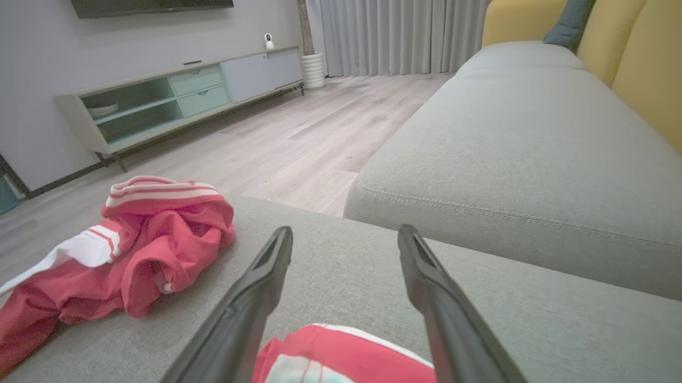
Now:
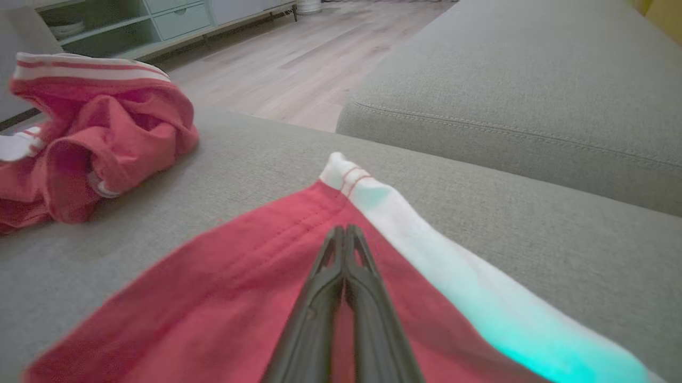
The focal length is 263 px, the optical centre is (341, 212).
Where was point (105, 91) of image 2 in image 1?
[170, 207]
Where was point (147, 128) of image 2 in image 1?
[200, 234]
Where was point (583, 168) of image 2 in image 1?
[563, 244]
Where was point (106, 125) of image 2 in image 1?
[169, 234]
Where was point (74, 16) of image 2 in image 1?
[109, 99]
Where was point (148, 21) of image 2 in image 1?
[174, 102]
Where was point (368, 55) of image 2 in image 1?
[368, 124]
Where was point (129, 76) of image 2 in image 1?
[190, 195]
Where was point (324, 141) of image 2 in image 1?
[338, 231]
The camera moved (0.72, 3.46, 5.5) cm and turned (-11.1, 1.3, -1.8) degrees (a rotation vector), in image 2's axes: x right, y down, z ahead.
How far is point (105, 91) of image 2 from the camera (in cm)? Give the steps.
Same point in image 1: (170, 207)
Lens distortion: too large to triangulate
Estimated depth ≈ 19.8 cm
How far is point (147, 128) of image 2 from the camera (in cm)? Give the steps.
Same point in image 1: (200, 234)
Lens distortion: small
With the camera's turn undone = (200, 234) rotated by (11.1, -1.3, 1.8) degrees = (192, 178)
Shift in y = 178 - 128 = 50 px
Pixels from centre = 178 - 212 = -34 px
Depth = (focal length · move down - pixels from centre · move ahead) / shift = (263 · 3.46 - (-34) · 5.5) / 50 = (909.98 - (-187)) / 50 = 1096.98 / 50 = 21.9 cm
